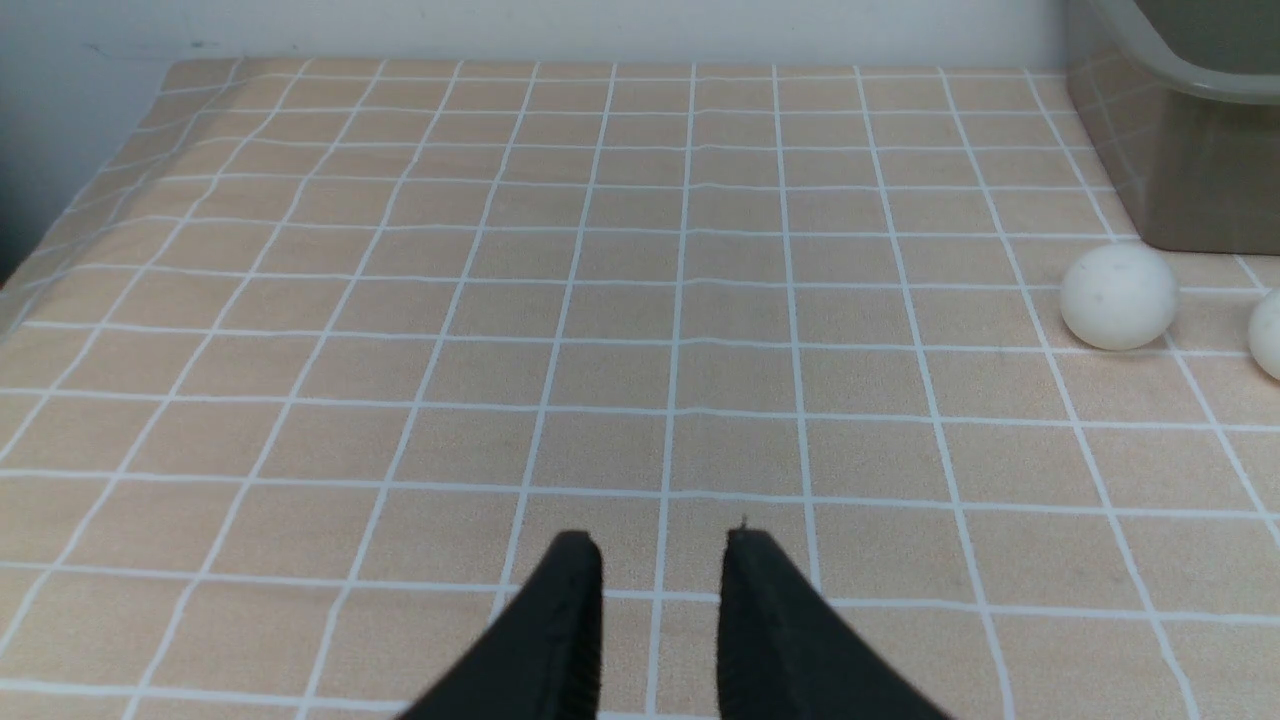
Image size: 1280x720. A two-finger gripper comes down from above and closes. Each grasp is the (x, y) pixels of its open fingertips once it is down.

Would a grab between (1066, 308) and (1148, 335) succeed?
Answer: No

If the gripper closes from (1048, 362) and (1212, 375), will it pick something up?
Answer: No

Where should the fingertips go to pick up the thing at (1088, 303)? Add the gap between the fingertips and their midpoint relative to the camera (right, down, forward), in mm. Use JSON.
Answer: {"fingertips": [[1033, 274], [1196, 362]], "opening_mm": 70, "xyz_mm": [184, -22, 358]}

